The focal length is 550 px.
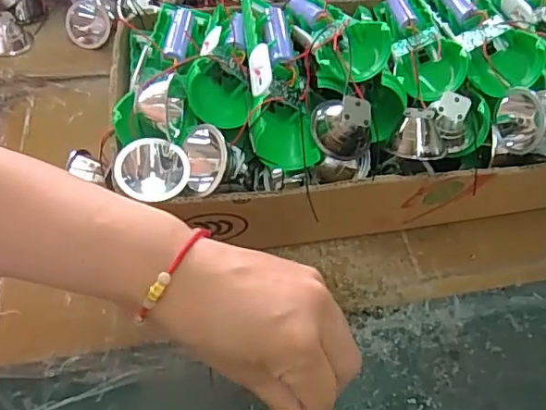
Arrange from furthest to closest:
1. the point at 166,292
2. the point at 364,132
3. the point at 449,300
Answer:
the point at 449,300 → the point at 364,132 → the point at 166,292

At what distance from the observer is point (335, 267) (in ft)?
1.298

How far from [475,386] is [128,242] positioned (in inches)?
9.07

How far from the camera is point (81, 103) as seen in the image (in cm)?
48.6

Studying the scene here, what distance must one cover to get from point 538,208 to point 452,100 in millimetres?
129

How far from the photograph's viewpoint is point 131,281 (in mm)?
268

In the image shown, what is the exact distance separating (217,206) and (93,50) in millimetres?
259

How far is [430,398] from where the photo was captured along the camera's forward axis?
344 millimetres

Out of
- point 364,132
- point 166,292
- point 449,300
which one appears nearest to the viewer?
point 166,292

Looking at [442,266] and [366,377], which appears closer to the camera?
[366,377]

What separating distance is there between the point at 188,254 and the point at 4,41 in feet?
1.097

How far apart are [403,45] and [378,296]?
185 mm

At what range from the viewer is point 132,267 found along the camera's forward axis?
0.879ft

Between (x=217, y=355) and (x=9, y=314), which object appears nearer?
(x=217, y=355)

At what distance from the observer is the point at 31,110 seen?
18.84 inches

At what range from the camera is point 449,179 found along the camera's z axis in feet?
1.170

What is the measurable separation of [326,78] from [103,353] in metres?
0.228

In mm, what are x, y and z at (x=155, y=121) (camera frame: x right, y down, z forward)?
(-74, -53, 347)

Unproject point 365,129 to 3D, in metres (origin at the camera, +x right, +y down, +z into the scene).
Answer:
(0.058, -0.048, 0.341)

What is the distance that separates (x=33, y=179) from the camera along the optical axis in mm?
285

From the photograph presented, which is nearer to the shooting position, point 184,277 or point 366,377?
point 184,277

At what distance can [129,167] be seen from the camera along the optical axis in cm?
33.5

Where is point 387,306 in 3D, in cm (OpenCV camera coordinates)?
(7.8, 6.9, 37.8)
